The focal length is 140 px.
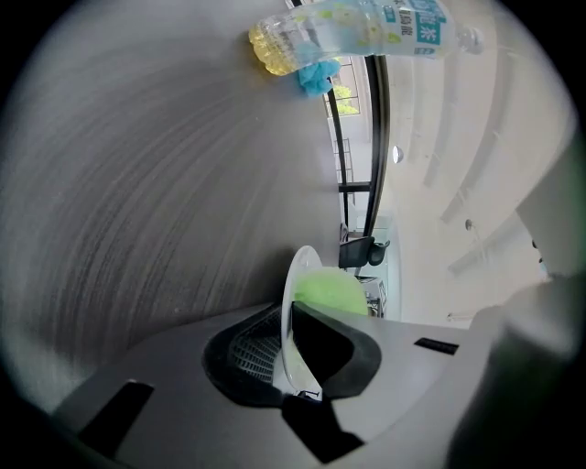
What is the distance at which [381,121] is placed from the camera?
0.343 metres

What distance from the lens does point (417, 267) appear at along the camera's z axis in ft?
8.726

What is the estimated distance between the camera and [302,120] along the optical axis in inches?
6.11

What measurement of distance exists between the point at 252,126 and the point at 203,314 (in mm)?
112

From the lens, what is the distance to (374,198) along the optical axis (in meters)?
0.682

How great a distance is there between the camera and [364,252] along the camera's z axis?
0.973 metres

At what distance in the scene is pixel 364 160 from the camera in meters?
3.785

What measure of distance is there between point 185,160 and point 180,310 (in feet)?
0.206

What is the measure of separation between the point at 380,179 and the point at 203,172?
0.741m

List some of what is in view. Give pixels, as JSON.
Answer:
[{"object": "vegetable", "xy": [331, 291]}]

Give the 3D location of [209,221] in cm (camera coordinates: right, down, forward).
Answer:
(-3.5, -0.6, 5.3)

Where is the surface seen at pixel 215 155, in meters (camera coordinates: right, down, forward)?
(-0.033, -0.035, 0.052)

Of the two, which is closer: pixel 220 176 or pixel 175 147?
pixel 175 147

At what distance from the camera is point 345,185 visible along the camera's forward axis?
0.714m

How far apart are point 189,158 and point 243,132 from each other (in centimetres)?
3.9

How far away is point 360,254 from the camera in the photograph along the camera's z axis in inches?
39.31
